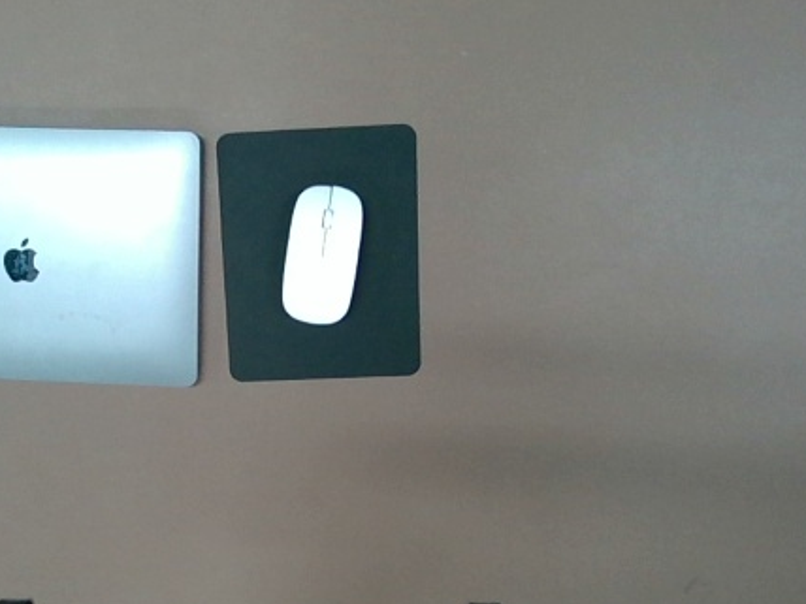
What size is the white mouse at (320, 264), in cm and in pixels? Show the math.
Actual span ≈ 11.4 cm
Endpoints: (313, 324), (331, 186)
Apparent span = √((331 - 313)² + (324 - 186)²) = 139 px
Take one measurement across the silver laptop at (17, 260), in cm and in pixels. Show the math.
Actual span ≈ 21.1 cm
Endpoints: (14, 379), (21, 129)
Apparent span = √((21 - 14)² + (379 - 129)²) = 250 px
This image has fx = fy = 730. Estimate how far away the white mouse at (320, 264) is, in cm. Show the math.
Depth = focal length × actual span / apparent span = 730 × 11.4 / 139 = 59.9 cm
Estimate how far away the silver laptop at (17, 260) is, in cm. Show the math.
Depth = focal length × actual span / apparent span = 730 × 21.1 / 250 = 61.6 cm
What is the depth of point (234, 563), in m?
0.67
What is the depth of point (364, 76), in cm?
58.9
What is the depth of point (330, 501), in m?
0.65
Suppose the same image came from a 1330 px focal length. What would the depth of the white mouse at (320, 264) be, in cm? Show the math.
Depth = focal length × actual span / apparent span = 1330 × 11.4 / 139 = 109.1 cm
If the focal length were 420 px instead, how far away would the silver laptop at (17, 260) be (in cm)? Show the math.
Depth = focal length × actual span / apparent span = 420 × 21.1 / 250 = 35.4 cm
